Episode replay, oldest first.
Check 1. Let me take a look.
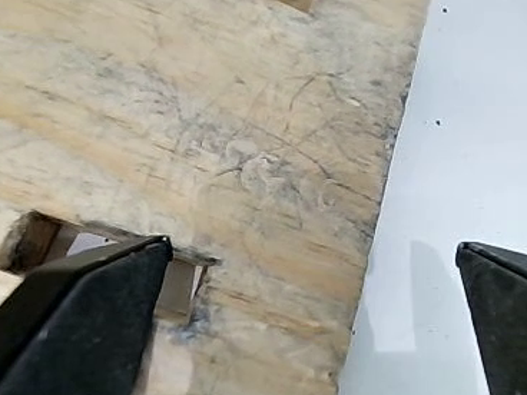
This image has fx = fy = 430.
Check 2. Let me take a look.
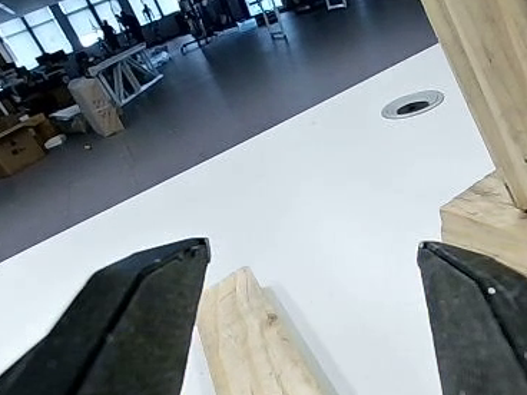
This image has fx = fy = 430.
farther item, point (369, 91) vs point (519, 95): point (369, 91)
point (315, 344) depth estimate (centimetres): 18.9
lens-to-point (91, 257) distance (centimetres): 36.7
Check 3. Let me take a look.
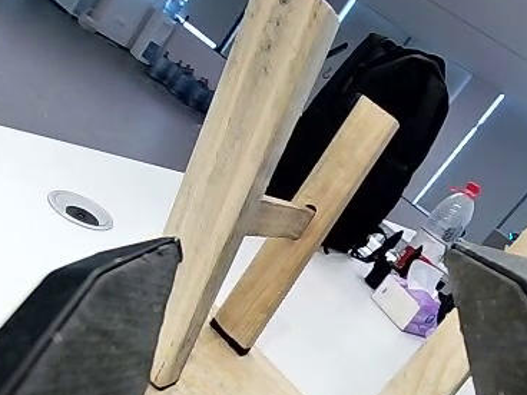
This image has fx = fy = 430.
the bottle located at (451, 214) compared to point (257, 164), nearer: point (257, 164)
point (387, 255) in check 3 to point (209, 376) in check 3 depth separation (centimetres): 60.4
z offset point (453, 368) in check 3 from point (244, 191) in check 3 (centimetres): 5.6
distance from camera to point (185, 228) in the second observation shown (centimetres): 34.9
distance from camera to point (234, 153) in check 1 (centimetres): 10.6
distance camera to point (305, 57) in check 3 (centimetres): 18.3
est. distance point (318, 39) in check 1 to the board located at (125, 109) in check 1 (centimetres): 5.4
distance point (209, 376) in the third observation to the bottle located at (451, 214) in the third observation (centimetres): 78.4
